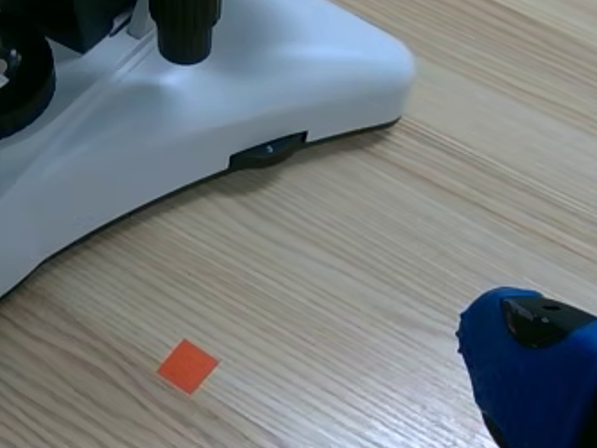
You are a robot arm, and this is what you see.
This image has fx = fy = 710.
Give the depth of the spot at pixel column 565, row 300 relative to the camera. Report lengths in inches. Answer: 13.4 inches
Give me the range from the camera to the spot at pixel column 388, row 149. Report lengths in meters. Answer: 0.382 meters
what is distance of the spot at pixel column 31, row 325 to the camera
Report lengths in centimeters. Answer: 29.4 centimeters
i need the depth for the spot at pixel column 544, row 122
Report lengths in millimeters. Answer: 410 millimeters
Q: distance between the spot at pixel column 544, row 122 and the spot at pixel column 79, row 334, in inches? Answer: 11.0 inches
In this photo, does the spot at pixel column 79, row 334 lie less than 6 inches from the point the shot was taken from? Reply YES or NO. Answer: NO
